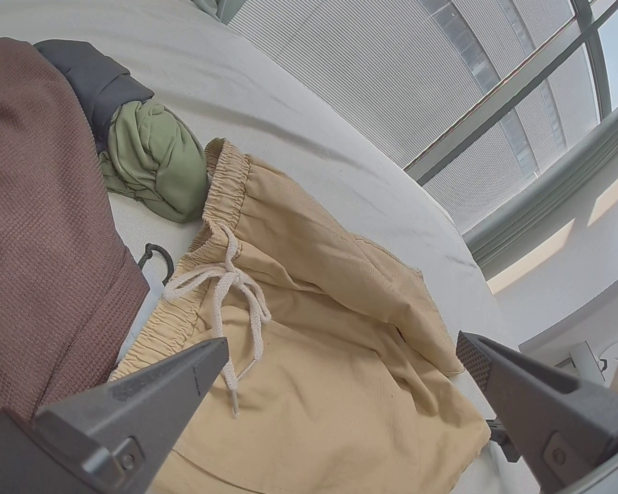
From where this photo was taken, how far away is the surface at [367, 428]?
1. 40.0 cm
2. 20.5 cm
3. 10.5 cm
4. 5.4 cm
2
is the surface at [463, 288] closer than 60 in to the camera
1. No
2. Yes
2
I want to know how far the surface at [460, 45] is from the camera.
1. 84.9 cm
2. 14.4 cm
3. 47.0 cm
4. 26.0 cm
1
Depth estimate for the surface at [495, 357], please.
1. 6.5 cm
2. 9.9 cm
1
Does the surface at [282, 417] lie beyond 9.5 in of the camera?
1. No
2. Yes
1
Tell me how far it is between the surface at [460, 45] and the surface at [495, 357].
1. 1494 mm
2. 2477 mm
1
